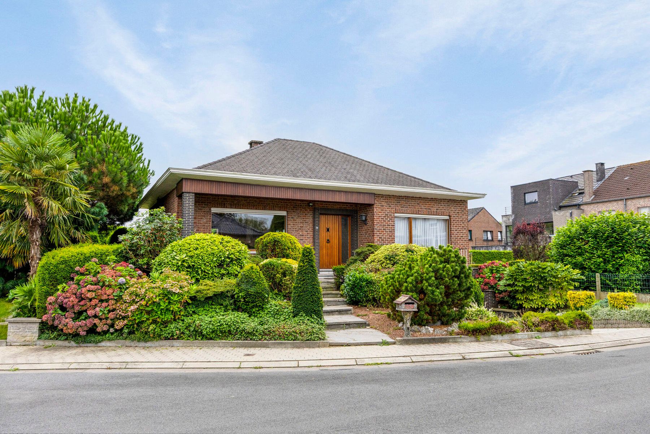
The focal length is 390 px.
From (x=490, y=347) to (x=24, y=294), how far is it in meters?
9.85

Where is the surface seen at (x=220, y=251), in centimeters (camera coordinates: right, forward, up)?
(-254, 955, -83)

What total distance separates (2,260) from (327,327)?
373 inches

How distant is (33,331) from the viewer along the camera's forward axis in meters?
7.72

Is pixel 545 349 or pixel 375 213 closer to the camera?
pixel 545 349

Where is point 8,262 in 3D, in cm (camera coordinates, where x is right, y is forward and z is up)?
(-886, 1105, -127)

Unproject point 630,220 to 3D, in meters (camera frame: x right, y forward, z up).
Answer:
(10.96, 14.15, -0.11)

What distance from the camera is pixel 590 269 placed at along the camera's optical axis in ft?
47.2

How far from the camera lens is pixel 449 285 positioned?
8.45 meters

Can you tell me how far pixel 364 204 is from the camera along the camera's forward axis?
1495 centimetres

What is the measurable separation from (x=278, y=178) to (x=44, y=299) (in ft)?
22.7

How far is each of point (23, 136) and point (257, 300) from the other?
21.9 ft

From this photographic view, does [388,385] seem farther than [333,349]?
No

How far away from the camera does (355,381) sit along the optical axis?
5672mm

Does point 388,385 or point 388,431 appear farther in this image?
point 388,385

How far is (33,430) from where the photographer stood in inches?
152

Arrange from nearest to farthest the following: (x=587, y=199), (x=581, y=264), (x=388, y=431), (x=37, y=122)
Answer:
1. (x=388, y=431)
2. (x=37, y=122)
3. (x=581, y=264)
4. (x=587, y=199)

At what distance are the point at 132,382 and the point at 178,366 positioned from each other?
93cm

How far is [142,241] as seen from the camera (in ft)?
34.2

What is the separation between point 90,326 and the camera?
7.57 metres

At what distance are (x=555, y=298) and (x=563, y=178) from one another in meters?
28.9

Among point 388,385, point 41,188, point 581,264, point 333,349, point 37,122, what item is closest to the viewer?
point 388,385

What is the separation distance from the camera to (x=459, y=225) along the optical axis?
16.1 m
